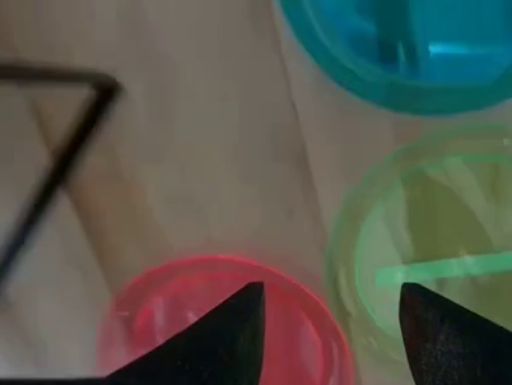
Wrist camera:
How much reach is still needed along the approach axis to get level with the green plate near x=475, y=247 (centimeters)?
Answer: Looks like 12.3 centimeters.
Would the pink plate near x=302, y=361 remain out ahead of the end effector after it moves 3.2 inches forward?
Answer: yes
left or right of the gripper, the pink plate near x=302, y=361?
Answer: The pink plate near x=302, y=361? left.
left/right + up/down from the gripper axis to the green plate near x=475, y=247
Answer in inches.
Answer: The gripper should go 3.5 inches right and 1.3 inches down.
